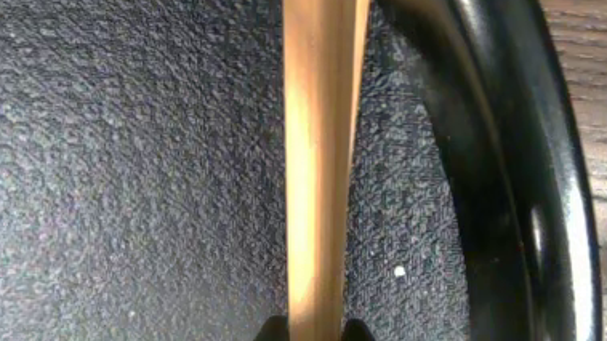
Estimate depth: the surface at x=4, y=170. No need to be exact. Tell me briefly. It's 4 inches away.
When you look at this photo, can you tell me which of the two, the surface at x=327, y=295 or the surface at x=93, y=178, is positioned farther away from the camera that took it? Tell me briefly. the surface at x=93, y=178
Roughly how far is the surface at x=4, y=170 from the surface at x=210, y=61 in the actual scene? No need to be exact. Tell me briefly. Approximately 2 inches.
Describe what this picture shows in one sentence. A close-up shows a light wooden stick-like object held upright in the frame over a textured black surface with a glossy, curved black rim, with a bit of brown wood-grain surface at the right edge.
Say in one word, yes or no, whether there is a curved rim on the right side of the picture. Yes
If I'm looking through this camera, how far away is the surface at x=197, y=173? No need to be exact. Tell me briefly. Estimated at 4 inches.
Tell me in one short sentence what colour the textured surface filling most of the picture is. The textured surface is black.
